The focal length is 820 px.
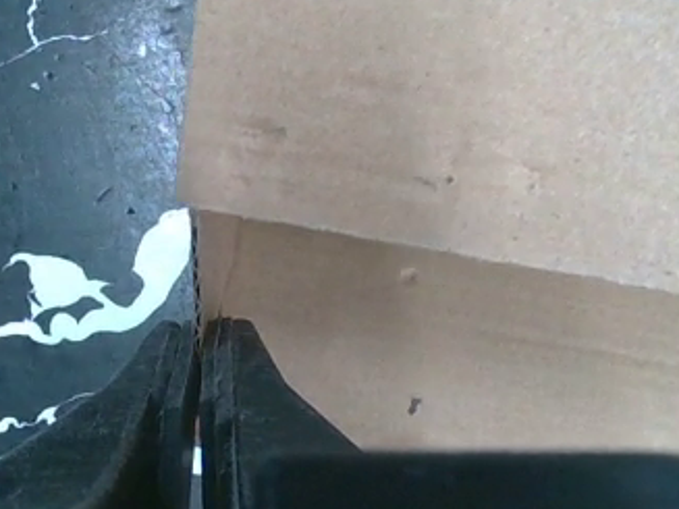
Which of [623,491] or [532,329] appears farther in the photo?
[532,329]

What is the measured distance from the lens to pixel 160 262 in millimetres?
182

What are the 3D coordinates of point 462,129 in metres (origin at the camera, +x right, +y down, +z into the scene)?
(0.016, -0.016, 0.107)

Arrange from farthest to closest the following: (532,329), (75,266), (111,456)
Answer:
1. (75,266)
2. (532,329)
3. (111,456)

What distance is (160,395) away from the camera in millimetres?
110

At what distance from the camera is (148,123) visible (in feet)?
0.57

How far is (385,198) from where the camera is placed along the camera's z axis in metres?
0.11

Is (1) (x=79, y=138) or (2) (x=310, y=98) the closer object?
(2) (x=310, y=98)

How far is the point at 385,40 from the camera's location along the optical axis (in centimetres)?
10.5

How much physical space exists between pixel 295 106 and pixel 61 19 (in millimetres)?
88

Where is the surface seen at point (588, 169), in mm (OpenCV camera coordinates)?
(31, -11, 107)

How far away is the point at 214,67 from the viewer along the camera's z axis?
107mm

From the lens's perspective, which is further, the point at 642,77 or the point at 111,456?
the point at 642,77

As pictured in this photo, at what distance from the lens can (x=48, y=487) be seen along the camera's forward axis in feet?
0.23

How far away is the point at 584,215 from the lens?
0.11 meters

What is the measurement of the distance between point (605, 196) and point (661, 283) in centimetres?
1.4

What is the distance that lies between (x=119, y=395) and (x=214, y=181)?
0.103ft

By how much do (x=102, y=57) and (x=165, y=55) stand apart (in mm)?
14

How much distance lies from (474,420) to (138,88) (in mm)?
98

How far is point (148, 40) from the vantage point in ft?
0.56

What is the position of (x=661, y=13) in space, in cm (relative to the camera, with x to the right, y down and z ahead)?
(3.8, -2.9, 10.2)

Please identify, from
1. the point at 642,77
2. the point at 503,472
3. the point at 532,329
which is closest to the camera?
the point at 503,472

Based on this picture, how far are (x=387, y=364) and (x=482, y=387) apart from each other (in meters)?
0.02
